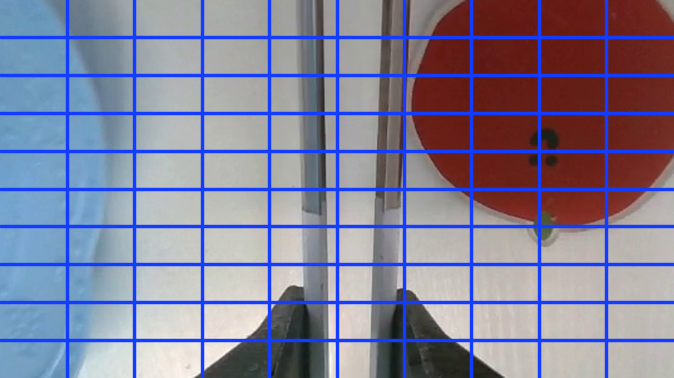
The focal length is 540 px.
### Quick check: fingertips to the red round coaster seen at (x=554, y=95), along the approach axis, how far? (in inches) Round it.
approximately 2 in

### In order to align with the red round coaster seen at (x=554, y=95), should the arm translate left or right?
right

